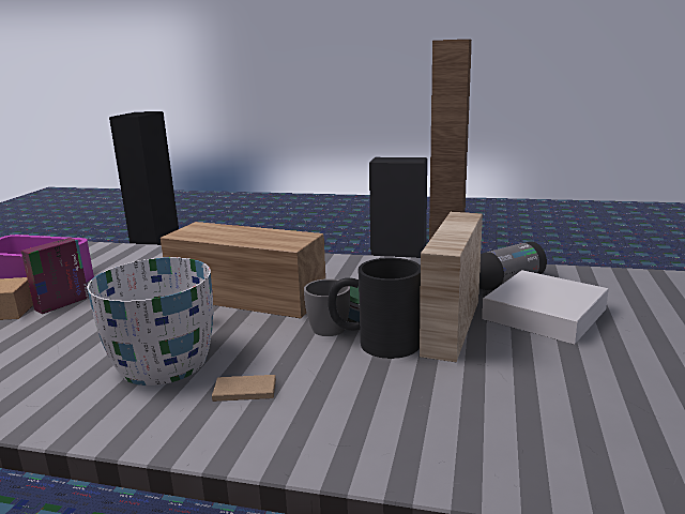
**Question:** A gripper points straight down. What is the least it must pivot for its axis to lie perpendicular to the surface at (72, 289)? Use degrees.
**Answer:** About 90 deg.

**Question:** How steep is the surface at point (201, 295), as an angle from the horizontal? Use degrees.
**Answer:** About 89 deg.

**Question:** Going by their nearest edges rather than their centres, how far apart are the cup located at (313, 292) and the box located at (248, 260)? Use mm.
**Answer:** About 21 millimeters.

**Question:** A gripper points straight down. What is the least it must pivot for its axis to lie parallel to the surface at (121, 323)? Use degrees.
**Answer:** About 2 deg.

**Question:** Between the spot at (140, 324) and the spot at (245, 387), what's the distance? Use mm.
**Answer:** About 125 millimeters.

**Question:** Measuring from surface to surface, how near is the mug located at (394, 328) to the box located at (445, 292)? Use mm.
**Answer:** About 4 millimeters.

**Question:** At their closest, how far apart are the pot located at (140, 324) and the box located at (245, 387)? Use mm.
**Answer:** About 34 millimeters.

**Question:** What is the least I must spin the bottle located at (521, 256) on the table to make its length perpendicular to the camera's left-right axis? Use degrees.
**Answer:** About 61 deg.

